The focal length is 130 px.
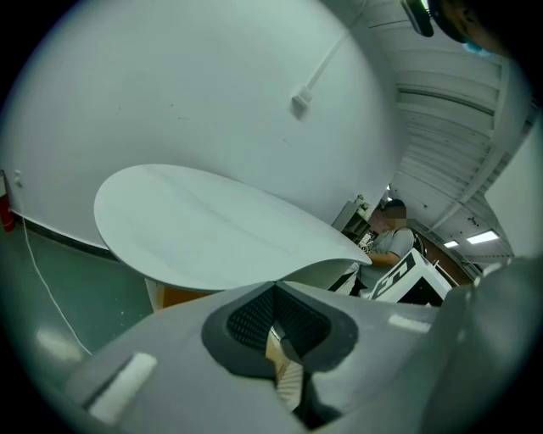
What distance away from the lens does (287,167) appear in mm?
732

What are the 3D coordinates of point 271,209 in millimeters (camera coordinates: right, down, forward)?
(1, -36, 508)

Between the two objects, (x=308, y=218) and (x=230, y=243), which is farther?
(x=308, y=218)

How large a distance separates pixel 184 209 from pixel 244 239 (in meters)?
0.136

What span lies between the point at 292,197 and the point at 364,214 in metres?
1.029

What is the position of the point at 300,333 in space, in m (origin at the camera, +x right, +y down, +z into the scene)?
(0.020, 0.081, 0.071)

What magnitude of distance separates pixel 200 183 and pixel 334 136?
0.881m

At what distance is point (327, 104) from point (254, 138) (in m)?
0.526

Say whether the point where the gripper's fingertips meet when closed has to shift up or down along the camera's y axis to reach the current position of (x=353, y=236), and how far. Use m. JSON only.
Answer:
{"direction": "down", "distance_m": 0.182}

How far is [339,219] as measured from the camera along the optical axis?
1.230 m

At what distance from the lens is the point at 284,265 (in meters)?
0.240

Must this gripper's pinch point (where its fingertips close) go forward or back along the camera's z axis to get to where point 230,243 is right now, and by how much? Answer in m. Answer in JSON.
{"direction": "forward", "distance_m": 0.108}

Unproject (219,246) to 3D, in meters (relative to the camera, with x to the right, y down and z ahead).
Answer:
(-0.086, 0.045, 0.198)

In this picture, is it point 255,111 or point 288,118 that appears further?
point 288,118

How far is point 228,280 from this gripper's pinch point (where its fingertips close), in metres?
0.082

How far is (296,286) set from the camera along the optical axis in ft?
0.319

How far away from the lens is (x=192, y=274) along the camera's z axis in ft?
0.434

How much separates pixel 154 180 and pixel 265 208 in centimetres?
36.0

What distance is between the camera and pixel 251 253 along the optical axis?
223mm

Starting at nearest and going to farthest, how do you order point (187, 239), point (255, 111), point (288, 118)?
point (187, 239) → point (255, 111) → point (288, 118)

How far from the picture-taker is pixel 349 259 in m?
0.466

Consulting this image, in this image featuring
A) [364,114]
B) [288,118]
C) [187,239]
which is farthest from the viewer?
[364,114]

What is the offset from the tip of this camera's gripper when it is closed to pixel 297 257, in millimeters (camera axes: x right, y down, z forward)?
(52, 37, 179)

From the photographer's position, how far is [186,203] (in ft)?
0.808

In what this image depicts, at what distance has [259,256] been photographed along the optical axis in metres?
0.228

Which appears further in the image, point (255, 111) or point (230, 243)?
point (255, 111)

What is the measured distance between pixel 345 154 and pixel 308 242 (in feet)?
2.896
